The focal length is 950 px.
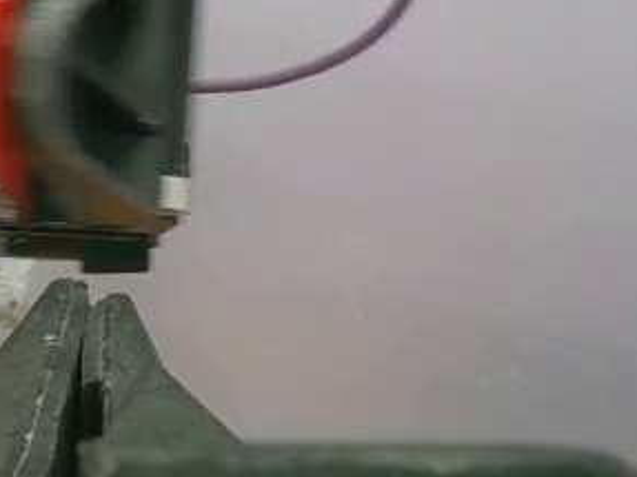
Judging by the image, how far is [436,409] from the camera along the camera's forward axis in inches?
36.55

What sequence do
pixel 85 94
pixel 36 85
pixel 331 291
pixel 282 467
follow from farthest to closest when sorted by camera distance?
pixel 331 291 → pixel 85 94 → pixel 36 85 → pixel 282 467

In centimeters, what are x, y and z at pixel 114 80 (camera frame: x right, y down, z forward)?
(-4.8, -3.7, 21.9)

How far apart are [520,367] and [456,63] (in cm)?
29.9

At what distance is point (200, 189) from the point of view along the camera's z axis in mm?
799

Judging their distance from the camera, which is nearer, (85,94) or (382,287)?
(85,94)

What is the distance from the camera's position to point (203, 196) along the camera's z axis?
80.2cm

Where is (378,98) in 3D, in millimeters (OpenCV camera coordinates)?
(45, -112, 777)

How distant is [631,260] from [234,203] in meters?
0.34

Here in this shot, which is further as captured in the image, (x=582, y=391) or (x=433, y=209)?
(x=582, y=391)

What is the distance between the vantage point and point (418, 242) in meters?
0.84

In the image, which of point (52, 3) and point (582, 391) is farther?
point (582, 391)

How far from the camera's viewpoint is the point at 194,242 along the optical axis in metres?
0.82

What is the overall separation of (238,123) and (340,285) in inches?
6.95

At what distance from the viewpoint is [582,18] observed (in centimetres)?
76.3

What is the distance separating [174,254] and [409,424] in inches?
11.12

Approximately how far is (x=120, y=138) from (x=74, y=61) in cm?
3.6

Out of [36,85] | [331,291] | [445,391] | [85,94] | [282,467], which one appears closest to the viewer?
[282,467]

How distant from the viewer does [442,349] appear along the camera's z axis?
89.7 centimetres

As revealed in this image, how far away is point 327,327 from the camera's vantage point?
0.88 metres

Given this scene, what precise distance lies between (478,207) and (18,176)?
689mm

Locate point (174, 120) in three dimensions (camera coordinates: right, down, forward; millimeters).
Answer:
(-38, -31, 245)

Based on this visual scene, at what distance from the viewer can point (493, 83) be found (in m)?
0.78
